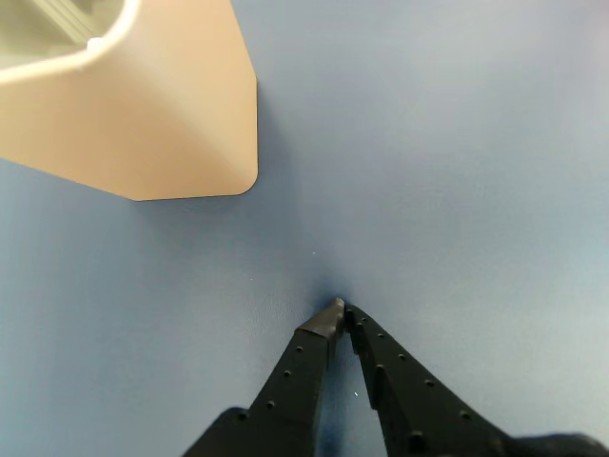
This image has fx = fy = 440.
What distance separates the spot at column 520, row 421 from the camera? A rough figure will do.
Roughly 12 cm.
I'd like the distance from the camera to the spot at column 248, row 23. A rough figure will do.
Roughly 18 cm.
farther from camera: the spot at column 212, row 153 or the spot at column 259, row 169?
The spot at column 259, row 169.
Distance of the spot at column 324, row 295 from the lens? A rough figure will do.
Roughly 15 cm.
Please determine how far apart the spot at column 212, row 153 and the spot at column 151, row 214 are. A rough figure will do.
Roughly 7 cm.
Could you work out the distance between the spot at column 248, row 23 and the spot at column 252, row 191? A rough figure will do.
Roughly 8 cm.
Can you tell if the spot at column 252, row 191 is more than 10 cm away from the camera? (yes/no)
Yes.
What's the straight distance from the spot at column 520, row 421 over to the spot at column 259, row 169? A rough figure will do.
Roughly 14 cm.
